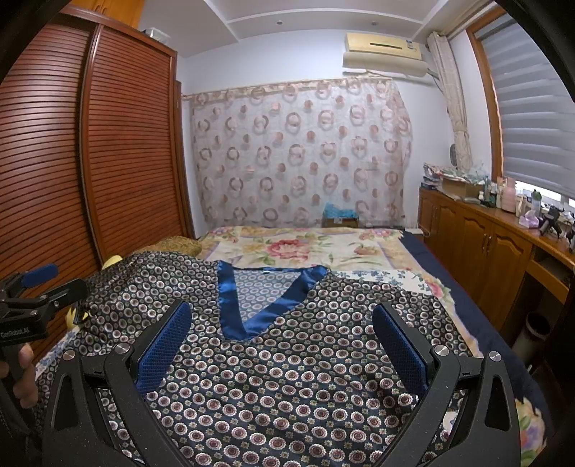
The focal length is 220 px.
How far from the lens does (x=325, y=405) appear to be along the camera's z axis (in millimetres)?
182

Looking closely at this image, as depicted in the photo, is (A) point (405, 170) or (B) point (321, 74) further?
(A) point (405, 170)

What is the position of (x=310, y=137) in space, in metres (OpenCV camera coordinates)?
(0.278, -0.964, 1.960)

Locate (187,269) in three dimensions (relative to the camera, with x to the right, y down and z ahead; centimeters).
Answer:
(-20.4, 6.9, 44.8)

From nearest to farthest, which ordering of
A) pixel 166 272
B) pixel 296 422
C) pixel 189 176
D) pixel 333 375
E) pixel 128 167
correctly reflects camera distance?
pixel 296 422, pixel 333 375, pixel 166 272, pixel 128 167, pixel 189 176

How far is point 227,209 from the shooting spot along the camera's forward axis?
231.0 centimetres

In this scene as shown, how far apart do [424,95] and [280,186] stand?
1.87 meters

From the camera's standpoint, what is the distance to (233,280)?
44.4cm

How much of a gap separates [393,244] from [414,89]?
1.73 metres

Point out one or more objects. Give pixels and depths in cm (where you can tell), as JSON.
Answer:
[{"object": "bed", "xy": [306, 248], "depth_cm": 129.5}, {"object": "cardboard box", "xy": [340, 219], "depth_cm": 197.6}, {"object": "low wooden cabinet", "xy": [478, 244]}]

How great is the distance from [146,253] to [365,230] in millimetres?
1382

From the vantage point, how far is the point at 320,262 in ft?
3.62

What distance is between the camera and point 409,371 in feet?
0.21

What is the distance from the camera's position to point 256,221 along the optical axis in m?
2.31

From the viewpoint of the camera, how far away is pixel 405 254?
109.1cm

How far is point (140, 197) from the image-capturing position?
3.200 feet

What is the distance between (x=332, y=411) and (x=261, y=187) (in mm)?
2142

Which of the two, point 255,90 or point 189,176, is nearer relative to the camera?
point 255,90
